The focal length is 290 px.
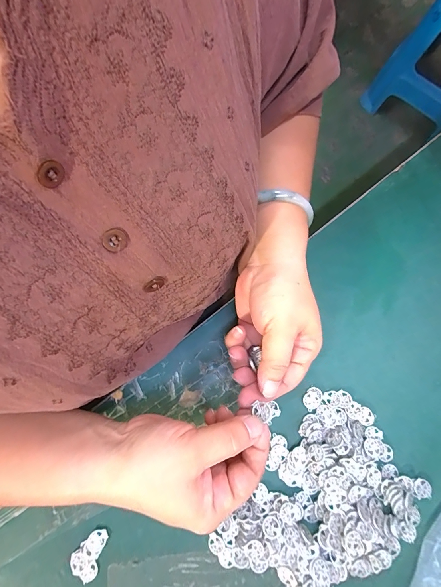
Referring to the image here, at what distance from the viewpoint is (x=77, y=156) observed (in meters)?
0.135

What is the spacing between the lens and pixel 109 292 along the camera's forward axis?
0.547 ft

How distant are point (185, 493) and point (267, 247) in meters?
0.177

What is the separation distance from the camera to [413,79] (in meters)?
1.019

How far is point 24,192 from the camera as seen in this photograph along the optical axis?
134 millimetres

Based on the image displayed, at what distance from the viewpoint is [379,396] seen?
282mm

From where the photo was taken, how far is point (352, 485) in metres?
0.256

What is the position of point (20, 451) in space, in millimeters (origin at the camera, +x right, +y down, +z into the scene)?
(-134, 106, 199)

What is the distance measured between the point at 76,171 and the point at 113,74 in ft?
0.148

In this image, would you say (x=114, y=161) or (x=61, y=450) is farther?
(x=61, y=450)

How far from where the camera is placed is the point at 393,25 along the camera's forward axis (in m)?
1.303

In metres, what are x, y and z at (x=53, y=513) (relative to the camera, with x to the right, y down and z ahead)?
(-0.146, 0.192, 0.259)

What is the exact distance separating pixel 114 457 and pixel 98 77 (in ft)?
0.678

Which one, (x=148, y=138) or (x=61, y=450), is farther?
(x=61, y=450)

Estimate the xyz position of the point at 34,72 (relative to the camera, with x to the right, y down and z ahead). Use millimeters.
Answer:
(-74, -88, 114)

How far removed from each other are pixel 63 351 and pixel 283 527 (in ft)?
0.759

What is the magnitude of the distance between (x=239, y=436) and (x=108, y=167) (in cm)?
17.8

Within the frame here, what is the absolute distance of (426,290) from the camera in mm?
304

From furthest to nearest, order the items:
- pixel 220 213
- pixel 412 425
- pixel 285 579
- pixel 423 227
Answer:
1. pixel 423 227
2. pixel 412 425
3. pixel 285 579
4. pixel 220 213

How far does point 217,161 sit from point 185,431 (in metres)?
0.168

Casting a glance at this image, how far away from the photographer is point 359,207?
32.4 cm

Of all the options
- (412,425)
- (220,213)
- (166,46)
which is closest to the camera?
(166,46)

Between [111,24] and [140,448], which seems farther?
[140,448]
